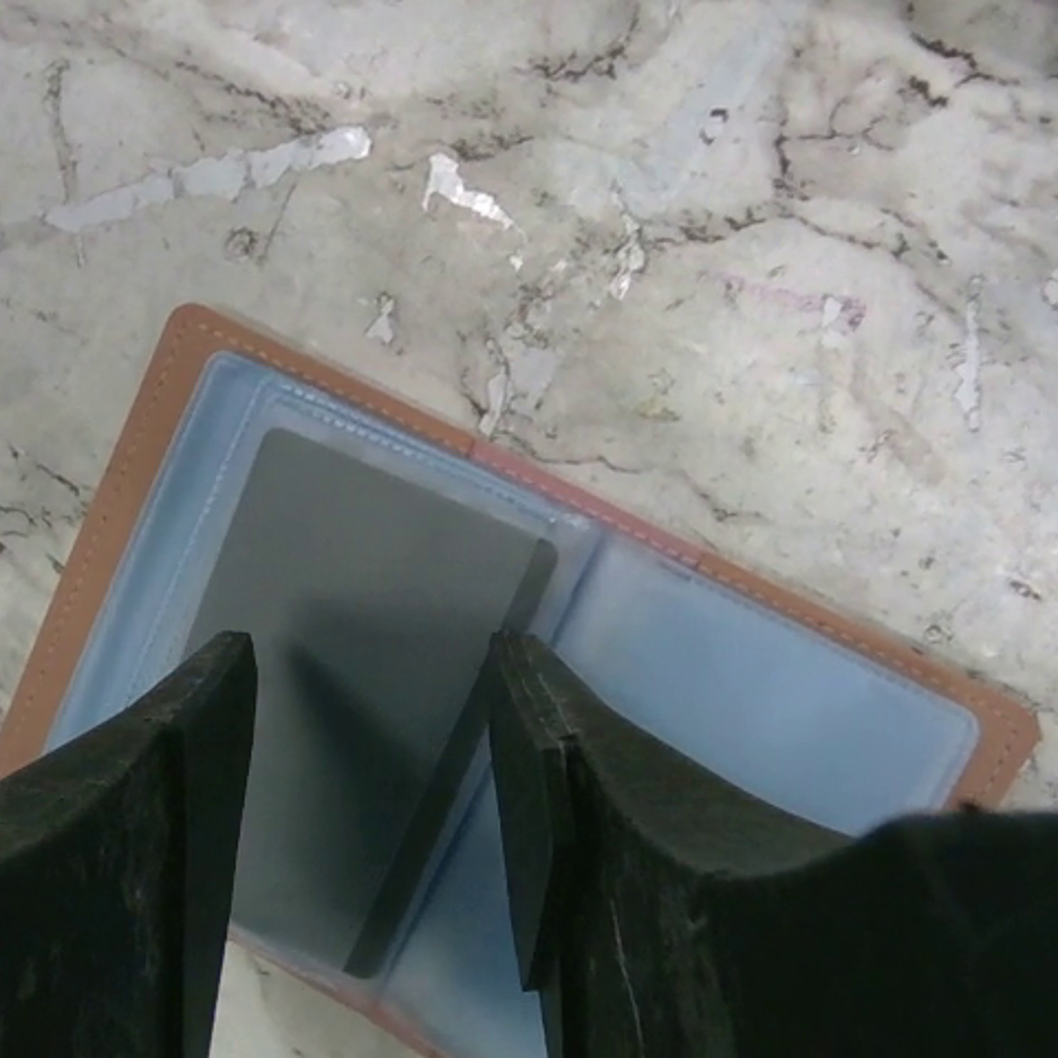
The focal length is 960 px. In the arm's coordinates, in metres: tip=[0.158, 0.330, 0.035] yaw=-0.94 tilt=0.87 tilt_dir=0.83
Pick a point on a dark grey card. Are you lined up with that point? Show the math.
Dark grey card: pixel (366, 578)
Going straight down, the gripper lands at: (401, 637)
Gap right in the image: about -0.006 m
Gap up in the image: about 0.011 m
Image right, in the arm's axes = (cos(yaw), sin(yaw)) = (cos(-0.94), sin(-0.94)) = (0.590, -0.808)
Image up, in the arm's axes = (-sin(yaw), cos(yaw)) = (0.808, 0.590)
Move = gap right * image right + gap up * image up = -0.006 * (0.590, -0.808) + 0.011 * (0.808, 0.590) = (0.005, 0.011) m
Goal = tip + move = (0.158, 0.330) + (0.005, 0.011) = (0.163, 0.341) m
Distance to move = sqrt(0.005^2 + 0.011^2) = 0.012 m
Lined up (within 0.02 m)? 0.012 < 0.02, so yes
